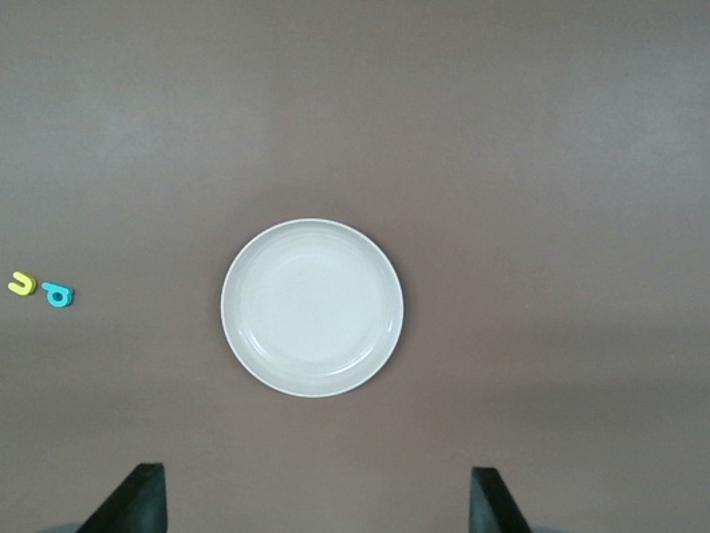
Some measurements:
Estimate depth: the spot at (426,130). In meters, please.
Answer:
0.561
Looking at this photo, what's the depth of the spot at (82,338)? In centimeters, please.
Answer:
59.9
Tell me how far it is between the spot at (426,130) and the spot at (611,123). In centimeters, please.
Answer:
19.6
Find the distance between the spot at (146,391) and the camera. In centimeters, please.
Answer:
60.3
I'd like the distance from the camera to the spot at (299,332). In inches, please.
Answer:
23.0
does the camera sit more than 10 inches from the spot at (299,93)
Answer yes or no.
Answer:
yes
